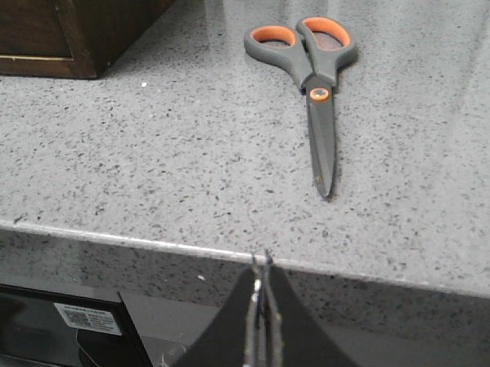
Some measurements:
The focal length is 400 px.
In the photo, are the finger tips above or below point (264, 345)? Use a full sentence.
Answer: The finger tips appear above point (264, 345) in the photo.
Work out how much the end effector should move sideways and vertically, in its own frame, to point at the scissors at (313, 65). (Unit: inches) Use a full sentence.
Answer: The in-plane displacement from the gripper axis to the scissors at (313, 65) amounts to 1.3 inches right and 2.1 inches up.
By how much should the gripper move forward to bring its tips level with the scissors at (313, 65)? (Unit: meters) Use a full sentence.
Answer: Moving straight along its axis, the tool tip reaches the level of the scissors at (313, 65) after 0.175 meters.
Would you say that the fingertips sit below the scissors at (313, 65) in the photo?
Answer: Yes.
